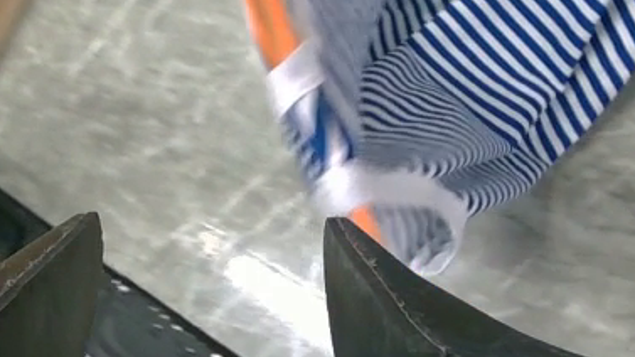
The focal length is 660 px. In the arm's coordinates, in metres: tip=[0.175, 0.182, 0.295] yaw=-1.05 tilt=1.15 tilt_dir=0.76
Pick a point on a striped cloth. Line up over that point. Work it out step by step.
Striped cloth: pixel (475, 29)
Where the gripper would land: (457, 270)
Gap right in the image ~ 0.030 m
Gap up in the image ~ 0.127 m
Image right, in the arm's axes = (cos(yaw), sin(yaw)) = (cos(-1.05), sin(-1.05)) = (0.498, -0.867)
Image up, in the arm's axes = (-sin(yaw), cos(yaw)) = (0.867, 0.498)
Move = gap right * image right + gap up * image up = 0.030 * (0.498, -0.867) + 0.127 * (0.867, 0.498) = (0.125, 0.037) m
Target = tip + move = (0.175, 0.182) + (0.125, 0.037) = (0.300, 0.219) m
Distance to move = sqrt(0.125**2 + 0.037**2) = 0.130 m
Already lined up (within 0.02 m)? 0.130 >= 0.02, so no
